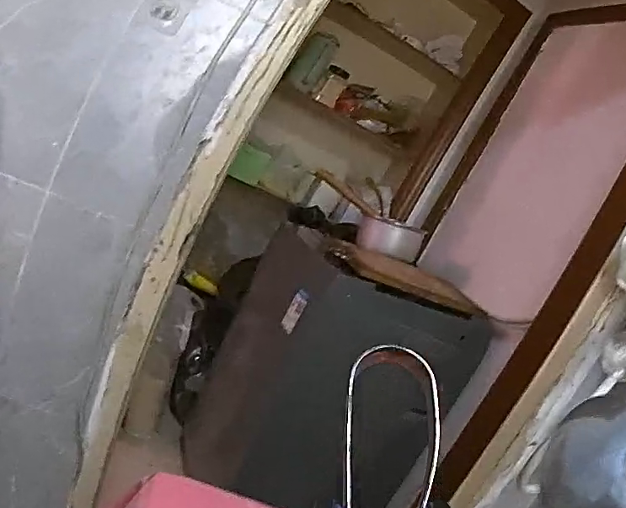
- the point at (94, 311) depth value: 65.8 centimeters
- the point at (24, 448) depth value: 67.3 centimeters
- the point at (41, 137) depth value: 58.4 centimeters
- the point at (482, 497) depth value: 90.4 centimeters
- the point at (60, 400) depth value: 67.3 centimeters
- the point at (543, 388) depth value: 88.6 centimeters
